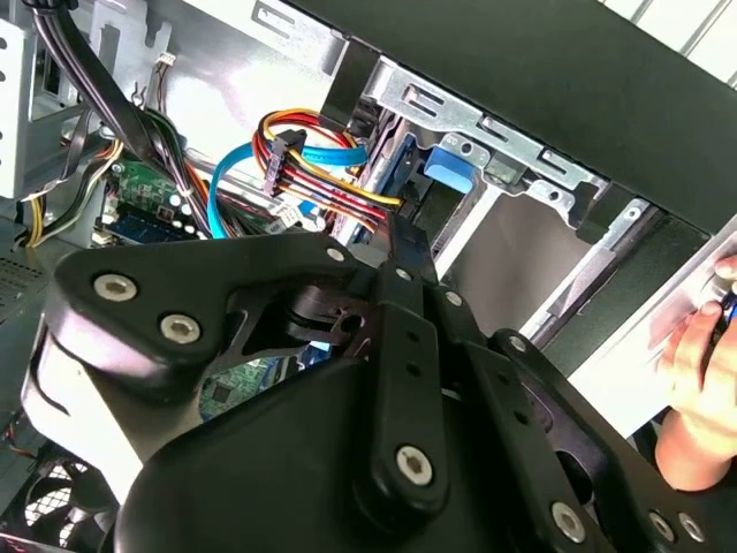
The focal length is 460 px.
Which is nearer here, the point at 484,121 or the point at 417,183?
the point at 484,121

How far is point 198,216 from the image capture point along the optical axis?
0.869ft

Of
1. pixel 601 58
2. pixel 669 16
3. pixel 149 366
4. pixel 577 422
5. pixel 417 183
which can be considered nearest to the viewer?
pixel 149 366

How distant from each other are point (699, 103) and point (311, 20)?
0.358ft

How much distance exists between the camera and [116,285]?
0.072m

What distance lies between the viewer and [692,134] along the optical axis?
5.09 inches

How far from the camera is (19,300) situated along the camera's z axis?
0.967ft

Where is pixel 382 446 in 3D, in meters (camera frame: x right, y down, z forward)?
(0.002, 0.024, 0.064)

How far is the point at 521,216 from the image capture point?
0.266 metres

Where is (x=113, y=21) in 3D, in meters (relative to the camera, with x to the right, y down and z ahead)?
(-0.125, -0.124, 0.221)

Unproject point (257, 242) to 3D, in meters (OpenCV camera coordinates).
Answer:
(-0.024, -0.007, 0.101)

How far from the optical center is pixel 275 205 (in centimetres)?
32.6

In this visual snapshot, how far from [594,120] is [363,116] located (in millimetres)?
159

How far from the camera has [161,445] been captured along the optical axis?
0.213 feet

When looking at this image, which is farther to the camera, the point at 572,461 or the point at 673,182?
the point at 673,182

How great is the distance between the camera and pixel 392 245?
0.139 meters

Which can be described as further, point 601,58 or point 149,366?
point 601,58

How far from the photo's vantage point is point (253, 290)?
0.300 feet

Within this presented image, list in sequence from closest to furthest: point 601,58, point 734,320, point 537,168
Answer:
point 601,58, point 537,168, point 734,320

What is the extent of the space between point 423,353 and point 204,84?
0.894ft

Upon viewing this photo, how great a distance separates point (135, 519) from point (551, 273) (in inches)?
7.67

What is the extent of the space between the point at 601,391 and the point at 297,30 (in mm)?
422

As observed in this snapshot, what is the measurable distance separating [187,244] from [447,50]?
0.279 feet
